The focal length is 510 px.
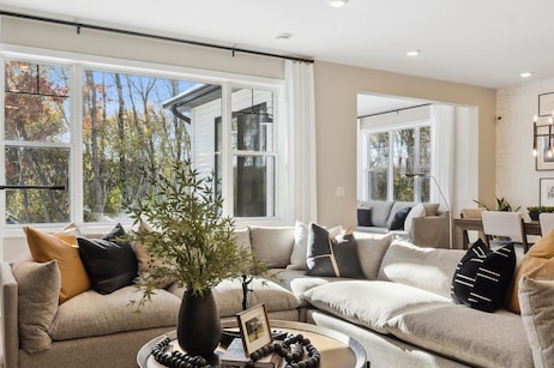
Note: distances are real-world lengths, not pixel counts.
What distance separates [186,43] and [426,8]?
2.27m

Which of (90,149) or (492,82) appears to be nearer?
(90,149)

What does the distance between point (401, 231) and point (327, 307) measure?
4531mm

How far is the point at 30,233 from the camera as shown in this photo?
295cm

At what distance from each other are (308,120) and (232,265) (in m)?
3.86

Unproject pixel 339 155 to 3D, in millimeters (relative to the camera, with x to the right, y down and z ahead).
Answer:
(727, -332, 5977)

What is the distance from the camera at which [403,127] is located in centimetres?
912

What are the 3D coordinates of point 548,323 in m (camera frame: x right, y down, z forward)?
(1.01, 0.52, 1.92)

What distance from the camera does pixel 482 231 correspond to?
17.7ft

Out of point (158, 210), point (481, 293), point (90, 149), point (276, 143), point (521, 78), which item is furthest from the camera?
point (521, 78)

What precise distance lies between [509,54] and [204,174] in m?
3.54

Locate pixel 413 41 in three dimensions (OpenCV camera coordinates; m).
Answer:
(1.35, -1.41, 5.17)

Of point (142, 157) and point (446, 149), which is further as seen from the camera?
point (446, 149)

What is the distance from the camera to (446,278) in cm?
324

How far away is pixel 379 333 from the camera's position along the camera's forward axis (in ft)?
9.20

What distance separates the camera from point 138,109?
505 centimetres

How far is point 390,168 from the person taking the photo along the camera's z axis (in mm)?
9406

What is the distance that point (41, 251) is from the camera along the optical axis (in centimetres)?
296

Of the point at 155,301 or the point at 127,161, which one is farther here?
the point at 127,161

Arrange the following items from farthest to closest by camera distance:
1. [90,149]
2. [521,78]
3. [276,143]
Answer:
[521,78]
[276,143]
[90,149]

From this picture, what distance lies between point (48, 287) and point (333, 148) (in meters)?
3.91

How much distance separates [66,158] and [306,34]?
253 cm

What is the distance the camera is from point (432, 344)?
2.41 meters
